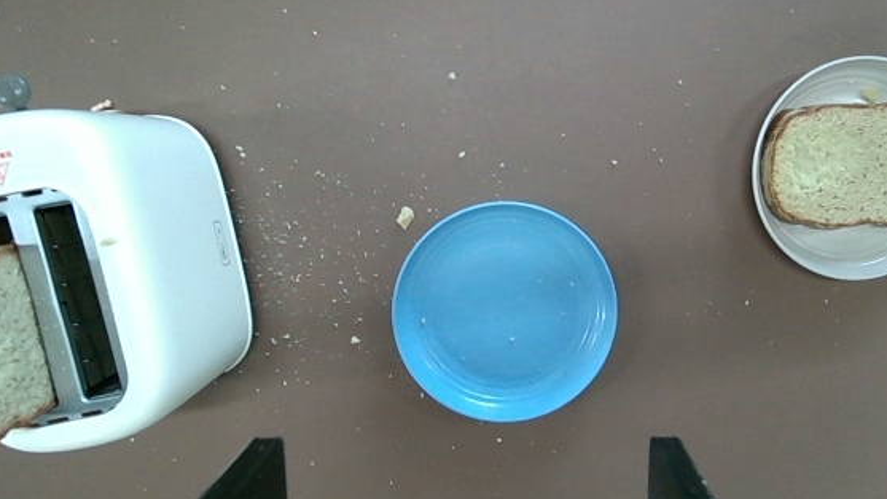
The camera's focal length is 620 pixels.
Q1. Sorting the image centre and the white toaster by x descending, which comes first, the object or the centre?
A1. the centre

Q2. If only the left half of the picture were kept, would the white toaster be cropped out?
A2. no

